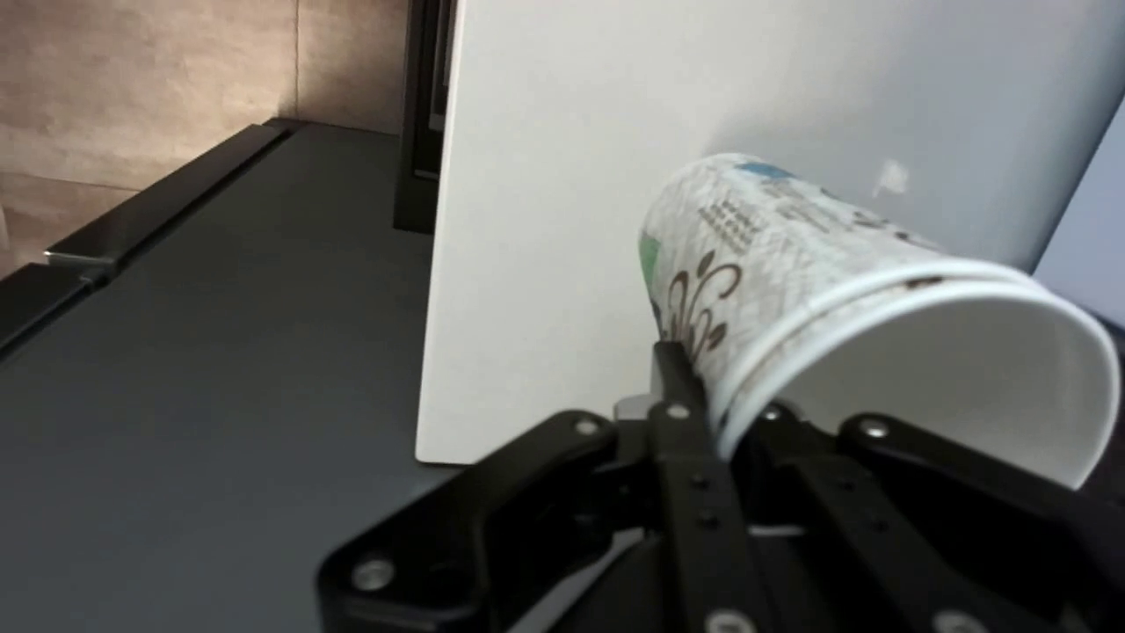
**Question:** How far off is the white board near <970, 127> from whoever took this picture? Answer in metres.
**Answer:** ~0.31m

